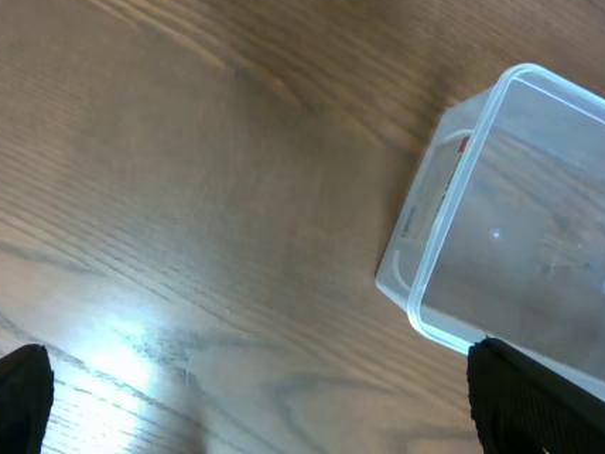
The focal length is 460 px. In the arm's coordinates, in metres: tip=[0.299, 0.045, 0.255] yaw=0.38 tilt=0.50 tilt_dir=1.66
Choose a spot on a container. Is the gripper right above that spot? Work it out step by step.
Container: at (553, 255)
Going straight down, the gripper lands at: (220, 250)
Error right in the image ≈ 0.286 m
Error up in the image ≈ -0.004 m
Image right, in the arm's axes = (cos(yaw), sin(yaw)) = (cos(0.38), sin(0.38)) = (0.929, 0.371)
Image up, in the arm's axes = (-sin(yaw), cos(yaw)) = (-0.371, 0.929)
Move = error right · image right + error up · image up = 0.286 · (0.929, 0.371) + (-0.004) · (-0.371, 0.929) = (0.267, 0.102) m
Target = tip + move = (0.299, 0.045) + (0.267, 0.102) = (0.566, 0.147) m
Length of the move = √(0.267² + 0.102²) = 0.286 m
Lined up (within 0.02 m)? 0.286 ≥ 0.02, so no
